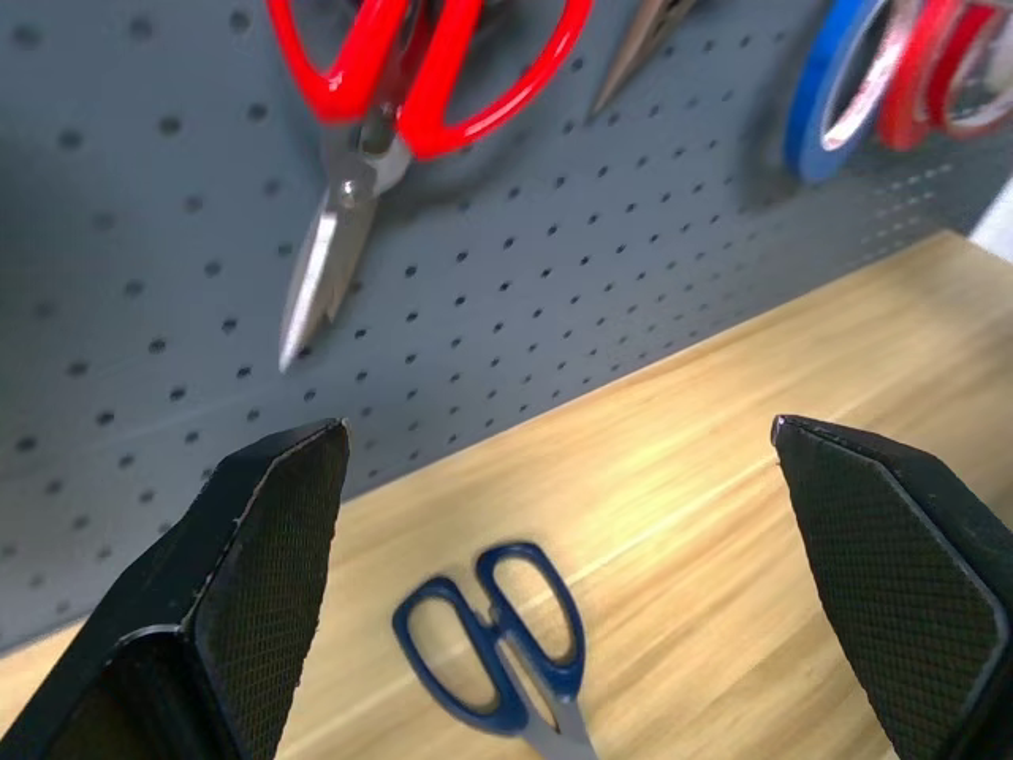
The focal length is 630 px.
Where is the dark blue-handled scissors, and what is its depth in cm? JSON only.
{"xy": [512, 716], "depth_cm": 26.0}
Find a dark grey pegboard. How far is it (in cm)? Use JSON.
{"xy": [550, 260], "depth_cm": 29.9}
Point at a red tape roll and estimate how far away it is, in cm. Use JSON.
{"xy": [902, 125], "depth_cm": 32.7}
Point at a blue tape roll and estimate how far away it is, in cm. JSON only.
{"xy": [811, 159], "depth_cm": 30.4}
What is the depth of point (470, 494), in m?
0.338
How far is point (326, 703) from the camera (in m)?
0.262
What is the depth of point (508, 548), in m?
0.315
